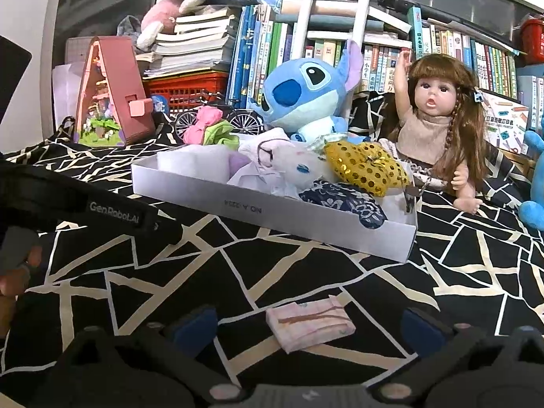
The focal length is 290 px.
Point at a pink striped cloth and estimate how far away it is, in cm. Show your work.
Location: (298, 326)
Endpoints: (273, 332), (345, 311)
Size in pixels = sqrt((345 - 273)^2 + (332 - 311)^2) = 75 px
Actual size: about 4.3 cm
Distance from the camera = focal length * actual size / size in pixels = 290 * 4.3 / 75 = 16.6 cm
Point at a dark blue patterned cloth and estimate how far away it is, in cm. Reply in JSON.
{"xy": [342, 196], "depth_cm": 25.1}
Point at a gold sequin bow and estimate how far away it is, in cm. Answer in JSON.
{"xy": [366, 166], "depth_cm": 28.4}
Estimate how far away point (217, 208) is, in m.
0.27
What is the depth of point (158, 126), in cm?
57.3
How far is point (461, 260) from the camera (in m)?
0.25
